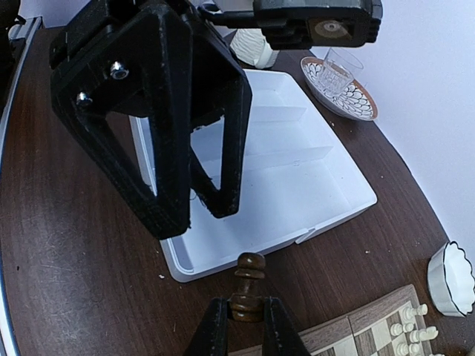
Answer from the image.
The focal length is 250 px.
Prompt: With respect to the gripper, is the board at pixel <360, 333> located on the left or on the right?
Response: I'd say right.

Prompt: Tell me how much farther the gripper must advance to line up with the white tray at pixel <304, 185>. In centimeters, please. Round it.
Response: Something like 24 cm.

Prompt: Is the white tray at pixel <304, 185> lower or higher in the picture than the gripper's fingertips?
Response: In the picture, the white tray at pixel <304, 185> appears higher than the gripper's fingertips.

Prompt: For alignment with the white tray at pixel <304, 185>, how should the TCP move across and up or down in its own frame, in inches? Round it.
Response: The gripper should go 3 in to the right and 2 in down.

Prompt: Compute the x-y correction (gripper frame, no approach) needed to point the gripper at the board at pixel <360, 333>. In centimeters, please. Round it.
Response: Aligning the claw with the board at pixel <360, 333> in the gripper frame takes 12 cm to the right and 15 cm down.

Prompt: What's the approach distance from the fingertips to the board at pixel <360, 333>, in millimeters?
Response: The board at pixel <360, 333> is 64 mm ahead.

